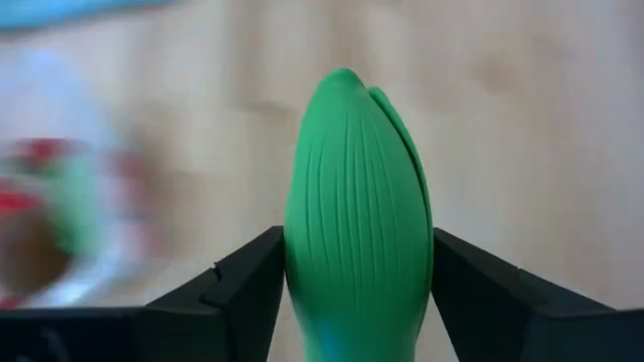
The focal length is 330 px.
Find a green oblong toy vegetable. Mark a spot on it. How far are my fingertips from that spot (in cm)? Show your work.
Where the fingertips would meet: at (355, 241), depth ≈ 11.0 cm
Green oblong toy vegetable: at (358, 234), depth ≈ 8.7 cm
Forward = object depth - fingertip depth = 8.7 - 11.0 = -2.3 cm
Right of the fingertips ≈ -0.1 cm
Down from the fingertips ≈ -0.6 cm
Straight-line distance = √(forward² + right² + down²) = √((-2.3)² + (-0.1)² + (-0.6)²) = 2.4 cm
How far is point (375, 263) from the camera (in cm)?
8.7
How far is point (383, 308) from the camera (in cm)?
8.9
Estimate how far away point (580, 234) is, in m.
0.196
